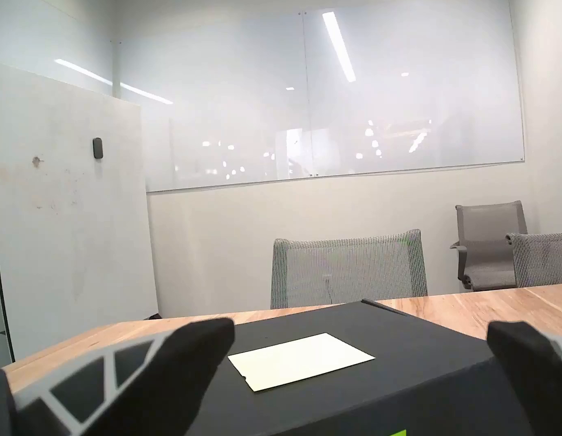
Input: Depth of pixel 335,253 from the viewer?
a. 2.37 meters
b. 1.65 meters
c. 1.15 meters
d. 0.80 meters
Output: c
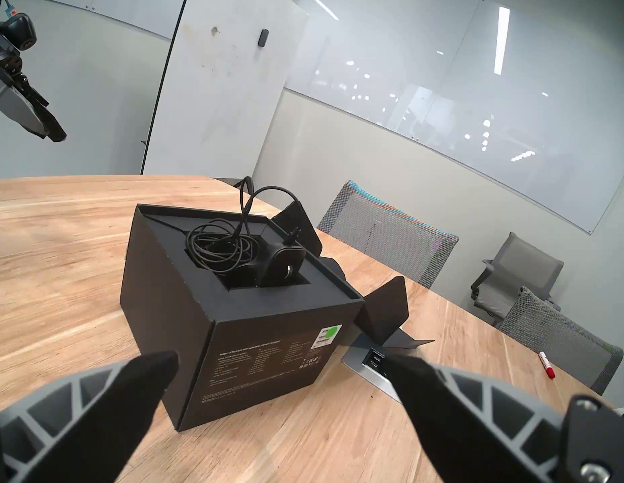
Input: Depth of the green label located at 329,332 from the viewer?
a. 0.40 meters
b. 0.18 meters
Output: a
